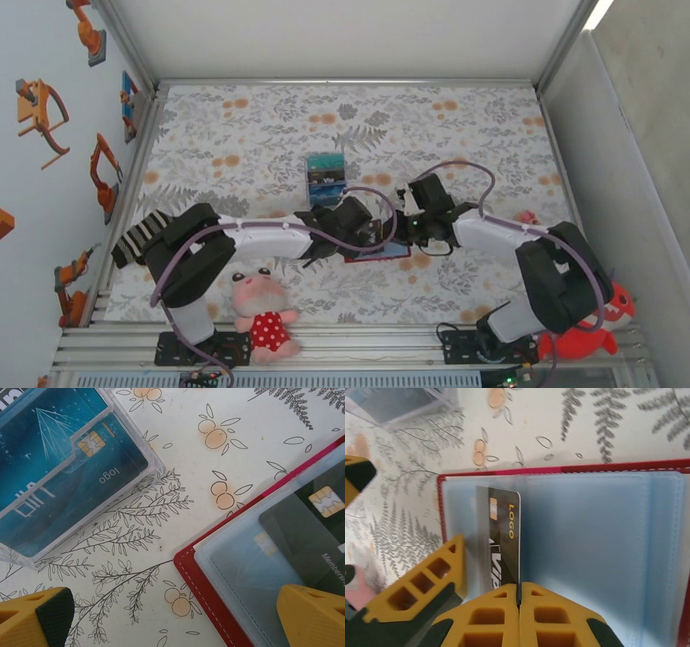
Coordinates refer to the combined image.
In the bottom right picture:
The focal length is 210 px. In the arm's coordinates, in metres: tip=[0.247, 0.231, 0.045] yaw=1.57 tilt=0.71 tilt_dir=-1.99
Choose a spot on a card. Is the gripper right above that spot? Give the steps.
Card: pixel (504, 539)
Spot straight below the gripper: (548, 573)
Gap right in the image ~ -0.014 m
Gap up in the image ~ 0.020 m
Image right, in the arm's axes = (cos(yaw), sin(yaw)) = (cos(1.57), sin(1.57)) = (0.001, 1.000)
Image up, in the arm's axes = (-sin(yaw), cos(yaw)) = (-1.000, 0.001)
Move = gap right * image right + gap up * image up = -0.014 * (0.001, 1.000) + 0.020 * (-1.000, 0.001) = (-0.020, -0.014) m
Target = tip + move = (0.247, 0.231) + (-0.020, -0.014) = (0.227, 0.217) m
Distance to move = sqrt((-0.020)**2 + (-0.014)**2) = 0.024 m
Lined up (within 0.02 m)? 0.024 >= 0.02, so no
